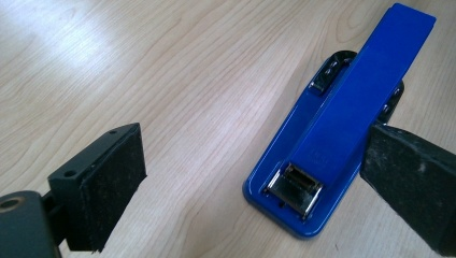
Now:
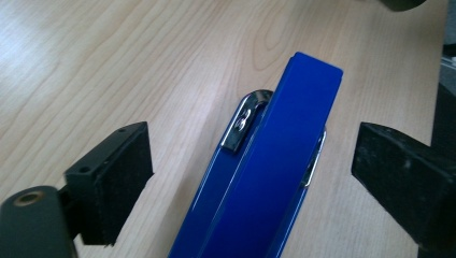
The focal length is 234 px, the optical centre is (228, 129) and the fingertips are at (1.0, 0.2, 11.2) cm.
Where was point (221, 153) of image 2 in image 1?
[309, 92]
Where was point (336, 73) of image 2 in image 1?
[429, 20]
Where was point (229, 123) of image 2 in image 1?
[317, 72]
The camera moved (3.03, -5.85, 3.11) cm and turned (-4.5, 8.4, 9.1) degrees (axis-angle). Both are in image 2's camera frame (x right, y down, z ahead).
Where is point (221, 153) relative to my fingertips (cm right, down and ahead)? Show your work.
In image 1: (309, 92)
Lens distortion: small
Corrected for the turn = (309, 92) rotated by (4.5, -8.4, -9.1) degrees = (265, 65)
Disparity in y = 65 − 153 = -88 px
Pixels from centre = 65 − 129 = -64 px
Depth = (focal length × move down − pixels from centre × move ahead) ÷ disparity = (234 × (-5.85) − (-64) × 3.11) ÷ (-88) = (-1368.9 − (-199.04)) ÷ (-88) = -1169.86 ÷ (-88) = 13.3 cm
Right of the camera = (x − centre x) × depth ÷ focal length = (221 − 228) × 13.3 ÷ 234 = -0.4 cm
Down from the camera = (y − centre y) × depth ÷ focal length = (153 − 129) × 13.3 ÷ 234 = 1.4 cm
From the fingertips = (right, down, depth) − fingertips = (-0.4, 1.4, 13.3) − (1.0, 0.2, 11.2) = (-1.4, 1.2, 2.1) cm
Is that point where the fingertips would close? no
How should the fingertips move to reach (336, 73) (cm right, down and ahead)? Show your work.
In image 1: (429, 20)
Lens distortion: small
Corrected for the turn = (429, 20) rotated by (4.5, -8.4, -9.1) degrees = (364, -17)
Disparity in y = -17 − 73 = -90 px
Pixels from centre = -17 − 129 = -146 px
Depth = (focal length × move down − pixels from centre × move ahead) ÷ disparity = (234 × (-5.85) − (-146) × 3.11) ÷ (-90) = (-1368.9 − (-454.06)) ÷ (-90) = -914.84 ÷ (-90) = 10.2 cm
Right of the camera = (x − centre x) × depth ÷ focal length = (336 − 228) × 10.2 ÷ 234 = 4.7 cm
Down from the camera = (y − centre y) × depth ÷ focal length = (73 − 129) × 10.2 ÷ 234 = -2.4 cm
From the fingertips = (right, down, depth) − fingertips = (4.7, -2.4, 10.2) − (1.0, 0.2, 11.2) = (3.7, -2.6, -1.0) cm
Is that point where the fingertips would close? no
